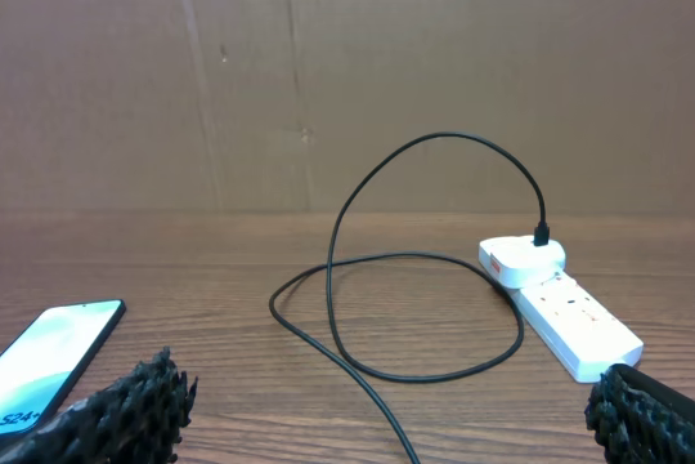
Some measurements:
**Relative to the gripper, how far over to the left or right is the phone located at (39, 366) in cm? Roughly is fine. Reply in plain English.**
30 centimetres to the left, approximately.

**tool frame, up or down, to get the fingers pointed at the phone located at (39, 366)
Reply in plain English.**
It's down in the gripper's frame.

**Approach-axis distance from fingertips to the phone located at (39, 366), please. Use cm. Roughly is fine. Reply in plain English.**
19 centimetres forward.

